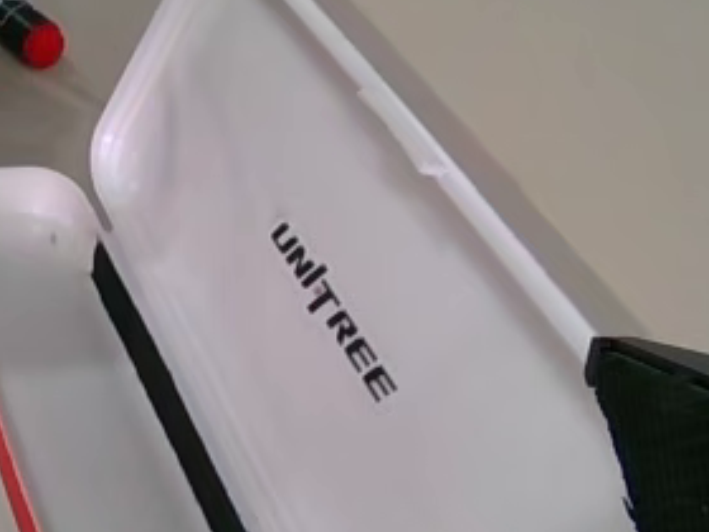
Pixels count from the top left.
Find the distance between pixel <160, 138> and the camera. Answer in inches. 10.7 in.
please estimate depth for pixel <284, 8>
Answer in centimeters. 23.7 cm.
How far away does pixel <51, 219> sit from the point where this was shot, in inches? 11.3 in.
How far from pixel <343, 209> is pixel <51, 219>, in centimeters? 10.8 cm.
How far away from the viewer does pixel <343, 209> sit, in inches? 8.7 in.
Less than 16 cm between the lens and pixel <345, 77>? No.
